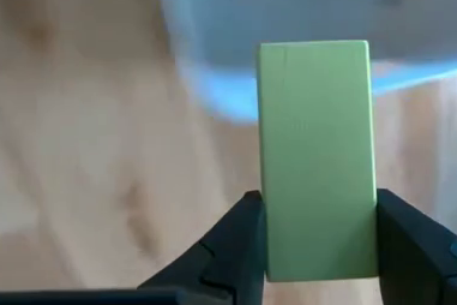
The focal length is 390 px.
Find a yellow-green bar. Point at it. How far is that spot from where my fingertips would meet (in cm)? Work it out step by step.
Where the fingertips would meet: pixel (315, 208), depth ≈ 10.9 cm
Yellow-green bar: pixel (314, 99), depth ≈ 9.1 cm
Forward = object depth − fingertip depth = 9.1 − 10.9 = -1.8 cm
Right of the fingertips ≈ -0.2 cm
Down from the fingertips ≈ -2.9 cm
Distance = √(forward² + right² + down²) = √((-1.8)² + (-0.2)² + (-2.9)²) = 3.4 cm
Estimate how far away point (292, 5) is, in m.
0.210
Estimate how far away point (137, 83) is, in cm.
19.4
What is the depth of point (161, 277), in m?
0.063
